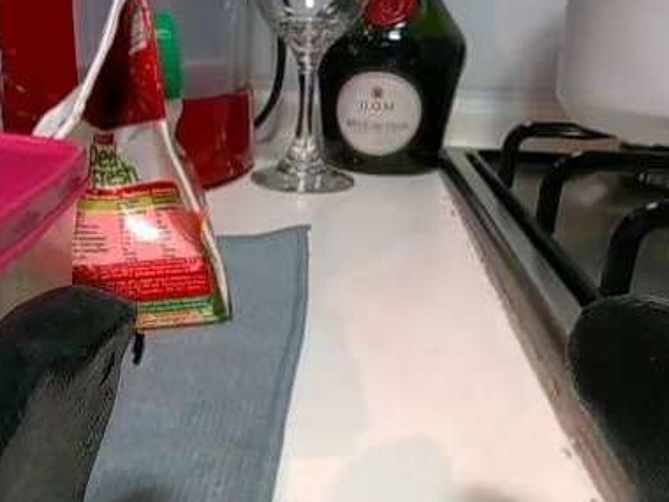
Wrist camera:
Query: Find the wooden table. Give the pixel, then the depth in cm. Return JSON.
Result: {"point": null, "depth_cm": null}
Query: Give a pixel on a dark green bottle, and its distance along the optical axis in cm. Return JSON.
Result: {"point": [381, 30], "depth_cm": 45}
